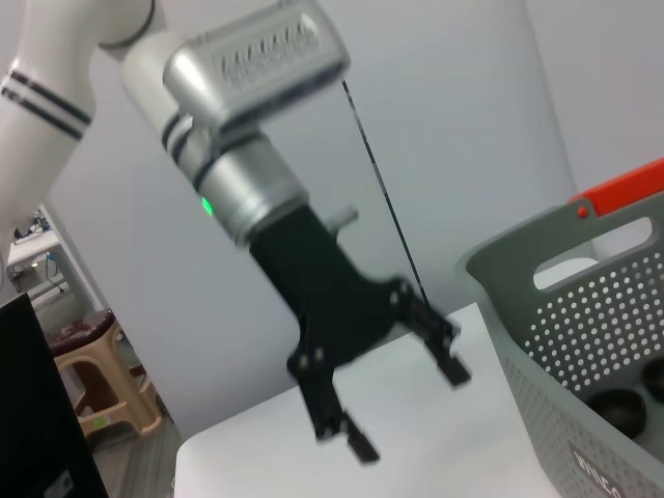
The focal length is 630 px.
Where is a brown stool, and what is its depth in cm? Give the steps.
Position in the image: (84, 347)
Opposite edges: (83, 320), (123, 420)
Size in pixels = √((123 − 83)² + (420 − 320)²) = 108 px
Physical size ≈ 41.4 cm
Depth = focal length × physical size / size in pixels = 630 × 41.4 / 108 = 241.5 cm
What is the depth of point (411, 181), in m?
0.811
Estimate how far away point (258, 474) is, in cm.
67.0
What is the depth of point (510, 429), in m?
0.580
